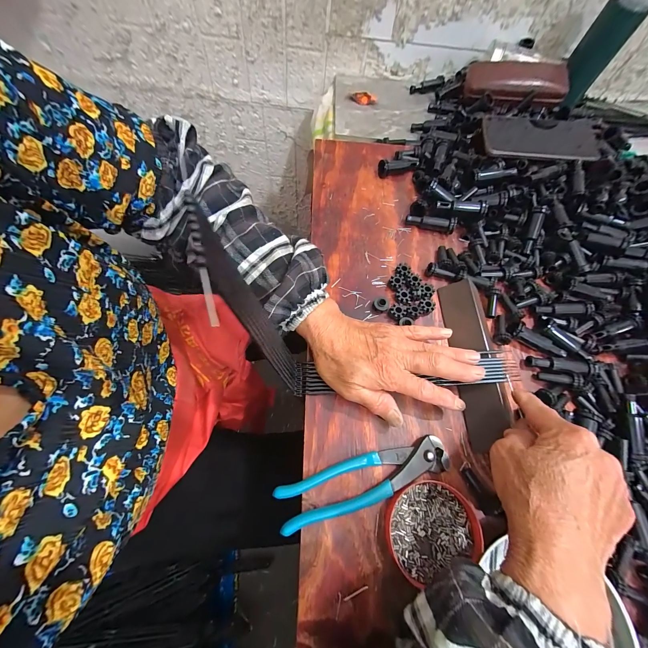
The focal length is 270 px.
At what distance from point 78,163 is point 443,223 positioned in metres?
0.387

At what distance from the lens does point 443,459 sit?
0.859ft

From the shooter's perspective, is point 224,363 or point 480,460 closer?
point 480,460

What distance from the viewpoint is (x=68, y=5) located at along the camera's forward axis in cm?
48.4

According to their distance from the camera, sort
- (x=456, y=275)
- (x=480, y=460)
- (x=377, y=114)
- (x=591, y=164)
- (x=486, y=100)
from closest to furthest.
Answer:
(x=480, y=460)
(x=456, y=275)
(x=591, y=164)
(x=486, y=100)
(x=377, y=114)

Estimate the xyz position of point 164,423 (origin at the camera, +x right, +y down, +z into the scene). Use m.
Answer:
(-0.148, 0.092, 0.253)

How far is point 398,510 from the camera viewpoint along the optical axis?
0.248 metres

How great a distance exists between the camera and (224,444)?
1.393 ft

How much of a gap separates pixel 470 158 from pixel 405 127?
0.573 ft

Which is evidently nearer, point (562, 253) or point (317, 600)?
point (317, 600)

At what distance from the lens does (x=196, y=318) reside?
477 millimetres

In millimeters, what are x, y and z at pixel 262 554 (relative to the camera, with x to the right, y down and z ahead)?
(-185, 699, 829)

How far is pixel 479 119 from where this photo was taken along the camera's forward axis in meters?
0.444

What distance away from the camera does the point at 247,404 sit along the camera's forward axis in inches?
22.22

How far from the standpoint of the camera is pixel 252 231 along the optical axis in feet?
0.849

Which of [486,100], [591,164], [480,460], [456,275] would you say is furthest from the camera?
[486,100]

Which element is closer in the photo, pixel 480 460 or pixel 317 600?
pixel 317 600

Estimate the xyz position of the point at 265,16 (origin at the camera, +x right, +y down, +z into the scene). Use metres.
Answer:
(-0.107, -0.559, 0.498)

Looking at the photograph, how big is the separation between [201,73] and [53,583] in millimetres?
792

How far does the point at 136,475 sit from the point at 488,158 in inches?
23.05

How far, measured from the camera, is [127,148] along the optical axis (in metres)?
0.197

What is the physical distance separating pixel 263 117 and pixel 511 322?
0.694 m

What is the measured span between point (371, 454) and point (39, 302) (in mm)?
270
